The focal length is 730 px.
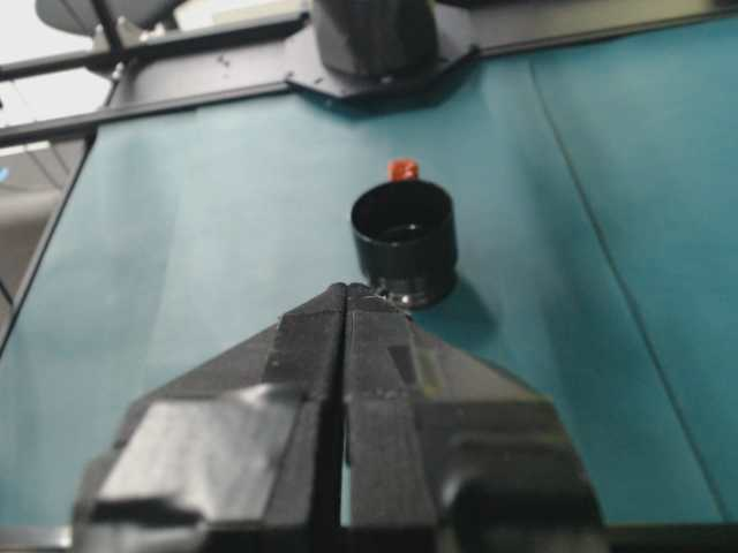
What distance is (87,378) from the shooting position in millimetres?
509

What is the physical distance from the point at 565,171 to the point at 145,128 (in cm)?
45.5

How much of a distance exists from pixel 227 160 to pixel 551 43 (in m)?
0.374

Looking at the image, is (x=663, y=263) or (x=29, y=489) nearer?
(x=29, y=489)

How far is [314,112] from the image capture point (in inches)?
29.52

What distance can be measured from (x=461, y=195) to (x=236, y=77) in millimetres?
379

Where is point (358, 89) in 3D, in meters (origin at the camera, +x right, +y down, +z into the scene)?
(-0.026, -0.226, 0.738)

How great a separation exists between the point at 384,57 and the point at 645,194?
0.319 m

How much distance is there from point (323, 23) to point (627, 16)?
344 mm

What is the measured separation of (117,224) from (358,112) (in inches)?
10.34

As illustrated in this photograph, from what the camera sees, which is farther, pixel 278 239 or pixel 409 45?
pixel 409 45

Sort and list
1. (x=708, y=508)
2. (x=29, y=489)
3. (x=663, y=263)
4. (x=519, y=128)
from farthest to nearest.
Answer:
(x=519, y=128)
(x=663, y=263)
(x=29, y=489)
(x=708, y=508)

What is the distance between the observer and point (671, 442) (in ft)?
1.317

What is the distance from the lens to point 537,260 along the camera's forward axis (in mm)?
530

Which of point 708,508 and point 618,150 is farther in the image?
point 618,150

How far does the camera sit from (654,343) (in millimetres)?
457

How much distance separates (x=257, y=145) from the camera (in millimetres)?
717

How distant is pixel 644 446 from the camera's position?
403 mm

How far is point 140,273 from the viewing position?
59.1 cm

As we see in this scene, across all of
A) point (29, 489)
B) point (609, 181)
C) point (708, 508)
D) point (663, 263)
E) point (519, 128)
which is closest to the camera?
point (708, 508)

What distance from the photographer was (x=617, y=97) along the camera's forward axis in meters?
0.684

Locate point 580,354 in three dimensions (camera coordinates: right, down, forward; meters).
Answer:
(0.125, 0.028, 0.459)

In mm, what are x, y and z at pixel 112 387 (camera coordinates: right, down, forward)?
(-189, 54, 499)
